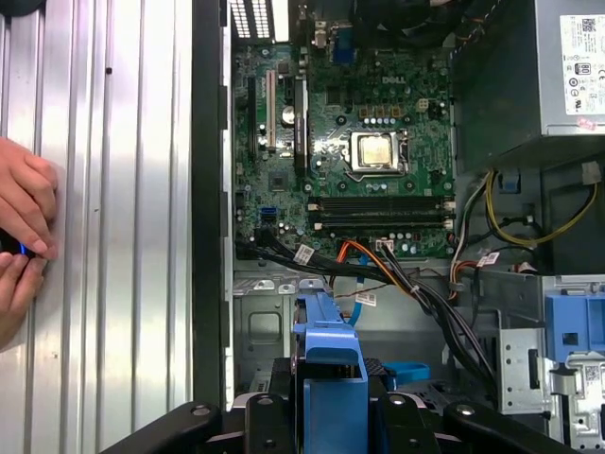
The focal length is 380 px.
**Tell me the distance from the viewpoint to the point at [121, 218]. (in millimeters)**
Depth: 433 mm.

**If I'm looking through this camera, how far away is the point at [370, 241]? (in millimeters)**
The point at [370, 241] sits about 408 mm away.

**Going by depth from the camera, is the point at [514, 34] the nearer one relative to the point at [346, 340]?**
nope

